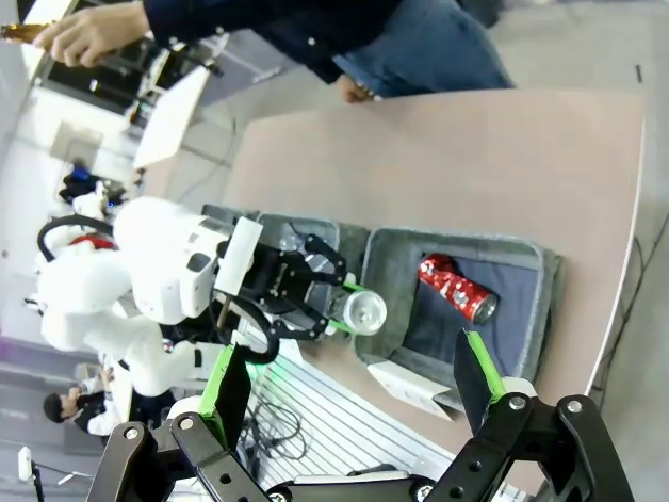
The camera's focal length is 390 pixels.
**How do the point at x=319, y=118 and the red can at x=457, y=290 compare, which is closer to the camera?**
The red can at x=457, y=290 is the nearer one.

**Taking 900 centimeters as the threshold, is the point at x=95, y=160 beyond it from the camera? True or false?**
false

